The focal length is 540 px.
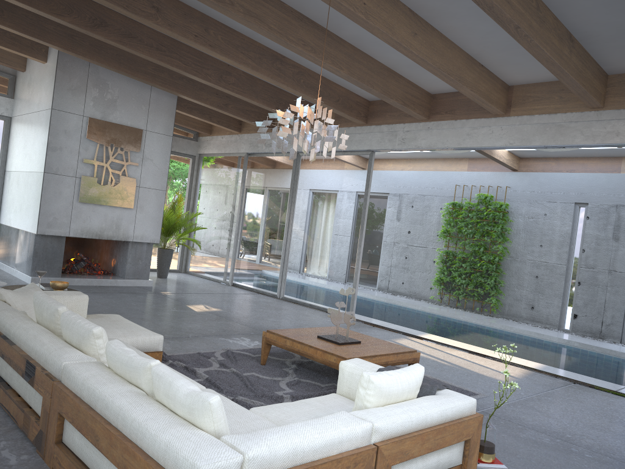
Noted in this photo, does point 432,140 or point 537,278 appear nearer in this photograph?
point 432,140

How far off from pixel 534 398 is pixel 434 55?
3.65 m

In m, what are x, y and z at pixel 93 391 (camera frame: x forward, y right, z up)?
(2.54, -1.03, -0.74)

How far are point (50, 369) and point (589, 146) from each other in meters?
6.00

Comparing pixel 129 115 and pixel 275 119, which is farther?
pixel 275 119

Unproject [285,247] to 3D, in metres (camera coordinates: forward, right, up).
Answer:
(10.09, -0.50, -0.23)

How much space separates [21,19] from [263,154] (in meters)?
4.76

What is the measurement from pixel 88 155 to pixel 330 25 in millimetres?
4630

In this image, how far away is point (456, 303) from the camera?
1187cm

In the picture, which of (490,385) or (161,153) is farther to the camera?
(161,153)

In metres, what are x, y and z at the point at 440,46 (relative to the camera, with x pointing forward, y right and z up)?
(5.85, 1.38, 2.03)

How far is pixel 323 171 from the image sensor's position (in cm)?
954

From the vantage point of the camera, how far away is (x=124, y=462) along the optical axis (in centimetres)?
220

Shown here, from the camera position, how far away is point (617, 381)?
22.5 feet

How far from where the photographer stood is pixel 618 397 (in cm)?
574

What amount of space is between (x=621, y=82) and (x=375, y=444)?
212 inches

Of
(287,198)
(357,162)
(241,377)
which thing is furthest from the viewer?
(287,198)

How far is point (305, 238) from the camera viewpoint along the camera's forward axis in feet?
31.9

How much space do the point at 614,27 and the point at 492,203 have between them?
21.6 ft

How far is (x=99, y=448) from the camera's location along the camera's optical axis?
237 centimetres

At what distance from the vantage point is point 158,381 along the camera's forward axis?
2434mm

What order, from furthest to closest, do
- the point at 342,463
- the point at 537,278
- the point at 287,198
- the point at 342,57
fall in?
the point at 537,278, the point at 287,198, the point at 342,57, the point at 342,463

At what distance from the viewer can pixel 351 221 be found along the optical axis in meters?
8.95
